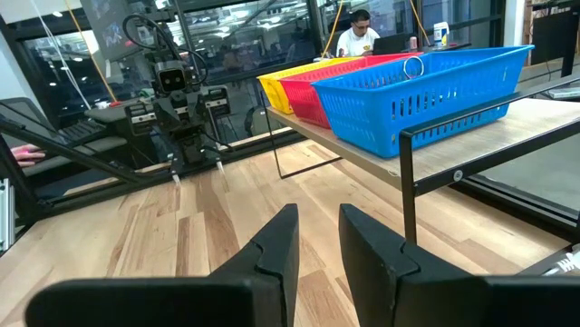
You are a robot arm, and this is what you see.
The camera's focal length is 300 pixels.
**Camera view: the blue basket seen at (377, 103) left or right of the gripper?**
right

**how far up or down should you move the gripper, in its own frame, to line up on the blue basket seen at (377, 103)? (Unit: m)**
0.025 up

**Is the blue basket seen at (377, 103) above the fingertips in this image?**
yes

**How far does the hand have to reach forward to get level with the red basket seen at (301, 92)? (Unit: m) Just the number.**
0.264

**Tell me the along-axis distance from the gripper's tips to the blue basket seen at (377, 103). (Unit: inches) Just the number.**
4.1

